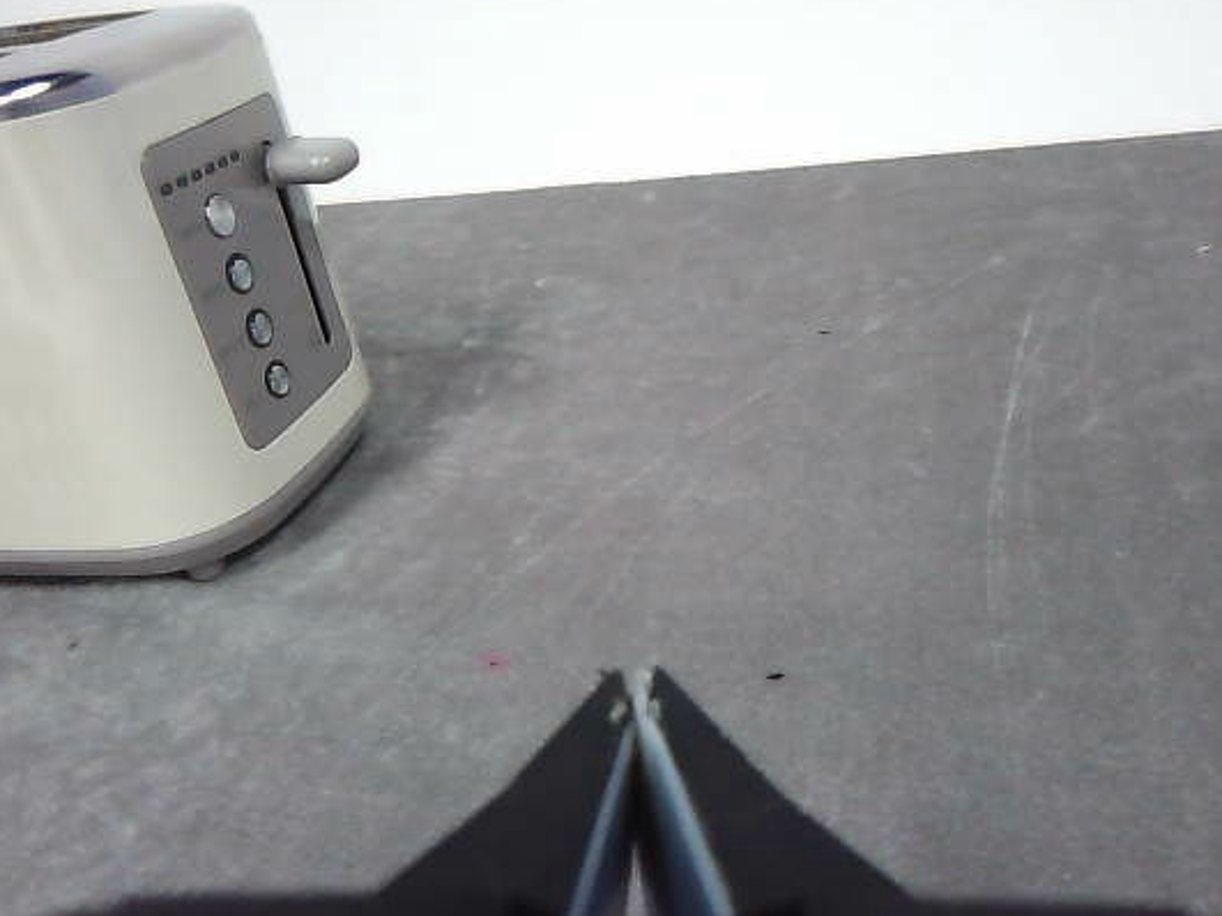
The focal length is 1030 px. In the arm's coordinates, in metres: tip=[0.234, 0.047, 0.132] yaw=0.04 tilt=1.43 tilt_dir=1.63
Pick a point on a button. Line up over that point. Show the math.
Button: at (217, 210)
Where the gripper would land: below the image
Error right in the image ≈ -0.144 m
Error up in the image ≈ 0.265 m
Image right, in the arm's axes = (cos(yaw), sin(yaw)) = (cos(0.04), sin(0.04)) = (0.999, 0.040)
Image up, in the arm's axes = (-sin(yaw), cos(yaw)) = (-0.040, 0.999)
Move = error right × image right + error up × image up = -0.144 × (0.999, 0.040) + 0.265 × (-0.040, 0.999) = (-0.154, 0.259) m
Goal = tip + move = (0.234, 0.047) + (-0.154, 0.259) = (0.080, 0.306) m
Length of the move = √((-0.154)² + 0.259²) = 0.301 m
Already lined up (within 0.02 m)? 0.301 ≥ 0.02, so no
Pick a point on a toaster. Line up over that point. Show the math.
Toaster: at (125, 367)
Where the gripper would land: below the image
Error right in the image ≈ -0.170 m
Error up in the image ≈ 0.223 m
Image right, in the arm's axes = (cos(yaw), sin(yaw)) = (cos(0.04), sin(0.04)) = (0.999, 0.040)
Image up, in the arm's axes = (-sin(yaw), cos(yaw)) = (-0.040, 0.999)
Move = error right × image right + error up × image up = -0.170 × (0.999, 0.040) + 0.223 × (-0.040, 0.999) = (-0.179, 0.216) m
Goal = tip + move = (0.234, 0.047) + (-0.179, 0.216) = (0.055, 0.263) m
Length of the move = √((-0.179)² + 0.216²) = 0.281 m
Already lined up (within 0.02 m)? 0.281 ≥ 0.02, so no
